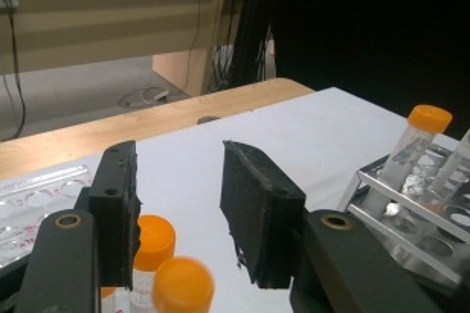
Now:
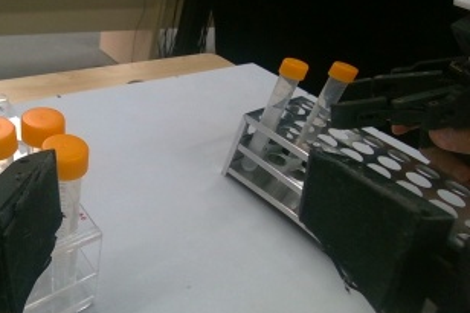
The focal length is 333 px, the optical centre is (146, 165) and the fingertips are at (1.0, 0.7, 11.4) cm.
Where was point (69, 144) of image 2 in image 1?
[188, 284]
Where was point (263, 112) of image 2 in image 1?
[382, 167]
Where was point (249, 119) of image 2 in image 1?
[363, 176]
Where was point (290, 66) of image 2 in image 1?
[425, 116]
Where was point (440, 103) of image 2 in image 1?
out of view
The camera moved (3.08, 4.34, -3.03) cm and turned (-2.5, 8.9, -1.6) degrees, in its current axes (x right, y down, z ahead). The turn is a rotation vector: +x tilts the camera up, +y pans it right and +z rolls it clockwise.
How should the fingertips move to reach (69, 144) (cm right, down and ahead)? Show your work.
Match in image 1: (188, 284)
Lens distortion: small
Without the rotation = (188, 284) rotated by (2.5, -8.9, 1.6) degrees = (133, 267)
Disparity in y = 267 − 144 = 123 px
Pixels from centre = 267 − 165 = 102 px
Depth = (focal length × move down − pixels from centre × move ahead) ÷ disparity = (333 × 4.34 − 102 × (-3.03)) ÷ 123 = (1445.22 − (-309.06)) ÷ 123 = 1754.28 ÷ 123 = 14.3 cm
Right of the camera = (x − centre x) × depth ÷ focal length = (69 − 146) × 14.3 ÷ 333 = -3.3 cm
Down from the camera = (y − centre y) × depth ÷ focal length = (144 − 165) × 14.3 ÷ 333 = -0.9 cm
From the fingertips = (right, down, depth) − fingertips = (-3.3, -0.9, 14.3) − (1.0, 0.7, 11.4) = (-4.3, -1.6, 2.9) cm
Is that point where the fingertips would close? no
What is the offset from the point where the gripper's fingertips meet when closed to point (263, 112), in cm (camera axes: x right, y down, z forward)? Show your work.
Match in image 1: (382, 167)
Lens distortion: small
Without the rotation = (382, 167) rotated by (2.5, -8.9, 1.6) degrees = (312, 158)
Disparity in x = 312 − 263 = 49 px
Pixels from centre = 312 − 146 = 166 px
Depth = (focal length × move right − pixels from centre × move ahead) ÷ disparity = (333 × 3.08 − 166 × (-3.03)) ÷ 49 = (1025.64 − (-502.98)) ÷ 49 = 1528.62 ÷ 49 = 31.2 cm
Right of the camera = (x − centre x) × depth ÷ focal length = (263 − 146) × 31.2 ÷ 333 = 11.0 cm
Down from the camera = (y − centre y) × depth ÷ focal length = (112 − 165) × 31.2 ÷ 333 = -5.0 cm
From the fingertips = (right, down, depth) − fingertips = (11.0, -5.0, 31.2) − (1.0, 0.7, 11.4) = (10.0, -5.7, 19.8) cm
Is that point where the fingertips would close? no
